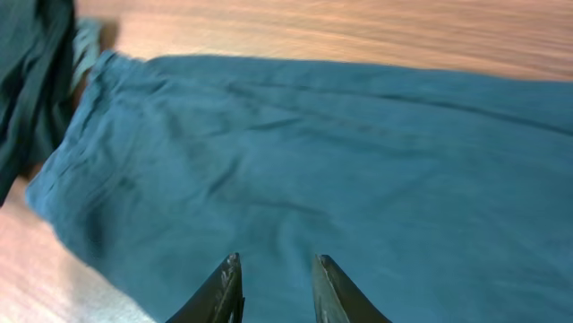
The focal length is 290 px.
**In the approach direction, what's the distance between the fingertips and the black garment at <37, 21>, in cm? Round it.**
Roughly 30 centimeters

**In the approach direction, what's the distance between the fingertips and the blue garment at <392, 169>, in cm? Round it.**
Roughly 14 centimeters

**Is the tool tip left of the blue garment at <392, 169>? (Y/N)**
Y

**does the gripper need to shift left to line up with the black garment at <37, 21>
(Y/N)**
Y

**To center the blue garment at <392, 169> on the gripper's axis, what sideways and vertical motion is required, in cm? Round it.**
9 centimeters to the right, 3 centimeters down

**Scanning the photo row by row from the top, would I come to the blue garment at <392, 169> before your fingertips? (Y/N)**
Y

